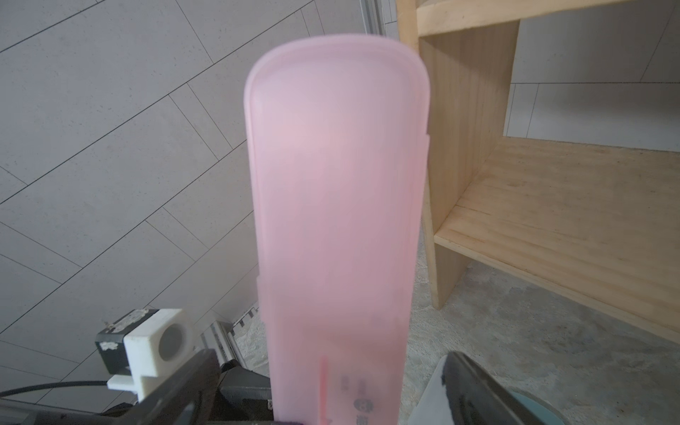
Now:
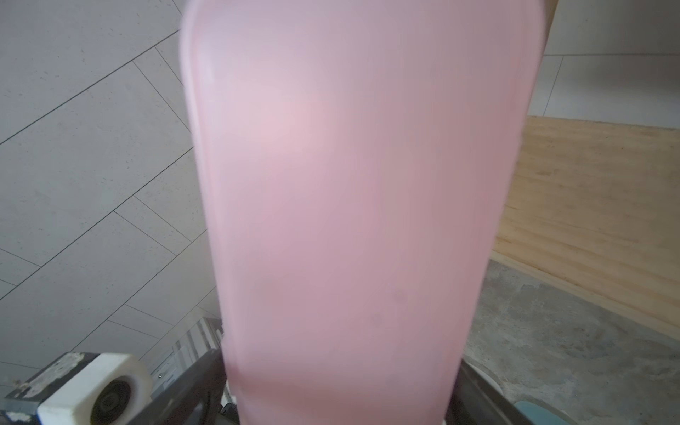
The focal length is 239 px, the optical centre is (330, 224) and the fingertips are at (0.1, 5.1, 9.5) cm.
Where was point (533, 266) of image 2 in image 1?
[501, 260]
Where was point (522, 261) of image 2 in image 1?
[492, 257]
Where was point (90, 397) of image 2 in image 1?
[159, 331]
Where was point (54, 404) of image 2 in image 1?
[135, 335]
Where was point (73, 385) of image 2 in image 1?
[145, 325]
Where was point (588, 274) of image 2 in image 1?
[545, 266]
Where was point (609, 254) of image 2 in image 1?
[562, 249]
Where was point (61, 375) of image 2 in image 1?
[134, 321]
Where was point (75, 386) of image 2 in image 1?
[147, 326]
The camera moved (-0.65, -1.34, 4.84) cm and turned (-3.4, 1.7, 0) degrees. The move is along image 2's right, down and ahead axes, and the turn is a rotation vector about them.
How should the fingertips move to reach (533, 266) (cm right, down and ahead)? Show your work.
In image 1: (501, 260)
Lens distortion: small
With the camera's turn undone = (501, 260) rotated by (3.4, -1.7, 0) degrees = (489, 245)
Disparity in x = 489 − 533 = -44 px
Pixels from centre = 489 − 330 = 159 px
Depth = (focal length × move right − pixels from centre × move ahead) ÷ disparity = (239 × (-0.65) − 159 × 4.84) ÷ (-44) = (-155.35 − 769.56) ÷ (-44) = -924.91 ÷ (-44) = 21.0 cm
Right of the camera ≈ 18.0 cm
Down from the camera ≈ 3.4 cm
Offset = (right, down, depth) − fingertips = (18.0, 3.4, 21.0) − (0.1, 5.1, 9.5) = (17.9, -1.7, 11.5) cm
Would the fingertips close on that exact spot? no
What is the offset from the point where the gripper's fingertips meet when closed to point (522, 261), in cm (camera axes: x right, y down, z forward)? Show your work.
In image 1: (492, 257)
Lens distortion: small
With the camera's turn undone = (492, 257) rotated by (3.4, -1.7, 0) degrees = (481, 242)
Disparity in x = 481 − 522 = -41 px
Pixels from centre = 481 − 330 = 151 px
Depth = (focal length × move right − pixels from centre × move ahead) ÷ disparity = (239 × (-0.65) − 151 × 4.84) ÷ (-41) = (-155.35 − 730.84) ÷ (-41) = -886.19 ÷ (-41) = 21.6 cm
Right of the camera ≈ 17.5 cm
Down from the camera ≈ 3.1 cm
Offset = (right, down, depth) − fingertips = (17.5, 3.1, 21.6) − (0.1, 5.1, 9.5) = (17.4, -2.0, 12.1) cm
Would the fingertips close on that exact spot? no
